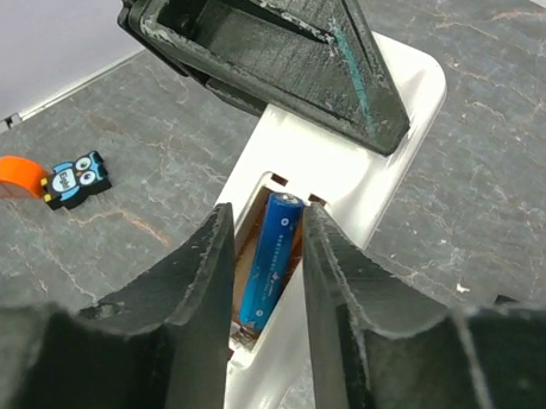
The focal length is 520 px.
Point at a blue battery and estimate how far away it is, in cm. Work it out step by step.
Position in the image: (282, 216)
Opposite edges: (253, 329), (288, 194)
Apparent size = √((288 - 253)² + (329 - 194)²) = 139 px
Actual size ≈ 4.1 cm
Depth = focal length · actual size / apparent size = 520 · 4.1 / 139 = 15.3 cm
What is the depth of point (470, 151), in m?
0.52
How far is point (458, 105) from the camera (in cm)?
56.1
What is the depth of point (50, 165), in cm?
60.5
